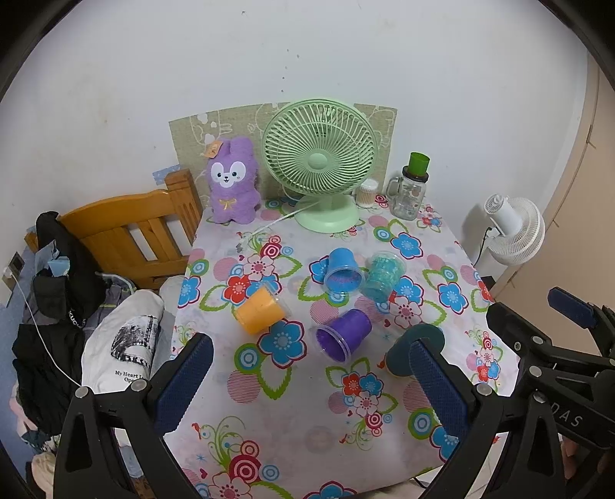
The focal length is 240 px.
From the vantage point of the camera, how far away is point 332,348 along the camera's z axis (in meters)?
0.381

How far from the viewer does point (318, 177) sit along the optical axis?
422 mm

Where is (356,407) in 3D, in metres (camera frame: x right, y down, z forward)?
(0.075, 0.222, 0.323)

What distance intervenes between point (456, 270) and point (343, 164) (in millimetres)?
377

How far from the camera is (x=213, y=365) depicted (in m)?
0.363

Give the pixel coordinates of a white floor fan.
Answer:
(513, 230)

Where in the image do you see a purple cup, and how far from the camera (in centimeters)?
(344, 333), 33.9 centimeters

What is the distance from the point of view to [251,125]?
0.503m

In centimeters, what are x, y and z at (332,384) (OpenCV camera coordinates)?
(3.7, 19.0, 35.0)

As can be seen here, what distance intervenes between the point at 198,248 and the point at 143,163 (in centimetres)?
31.9

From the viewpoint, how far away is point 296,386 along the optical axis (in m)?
0.347

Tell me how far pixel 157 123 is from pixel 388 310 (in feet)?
2.338

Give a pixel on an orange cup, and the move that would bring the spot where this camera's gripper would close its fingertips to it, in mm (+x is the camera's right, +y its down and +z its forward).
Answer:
(260,310), offset (-80, 35, 245)

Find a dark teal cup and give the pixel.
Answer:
(401, 354)

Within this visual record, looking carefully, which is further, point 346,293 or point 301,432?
point 346,293

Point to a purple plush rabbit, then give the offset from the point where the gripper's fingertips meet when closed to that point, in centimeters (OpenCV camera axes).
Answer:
[231,184], offset (-18.8, -23.5, 39.6)

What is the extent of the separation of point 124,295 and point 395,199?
101.7 centimetres

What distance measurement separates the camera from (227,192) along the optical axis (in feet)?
1.744

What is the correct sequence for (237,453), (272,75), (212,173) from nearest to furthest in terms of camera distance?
(237,453) < (272,75) < (212,173)

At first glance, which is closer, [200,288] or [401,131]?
[200,288]

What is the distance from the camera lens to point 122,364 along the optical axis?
1.281 ft

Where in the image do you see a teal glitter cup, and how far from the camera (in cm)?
[383,275], 42.2 cm

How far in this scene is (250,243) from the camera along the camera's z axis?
0.557 metres
